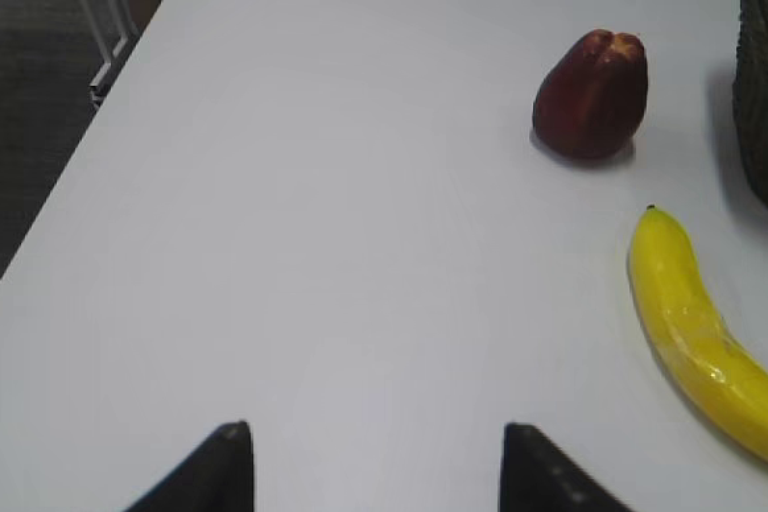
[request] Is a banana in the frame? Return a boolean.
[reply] true
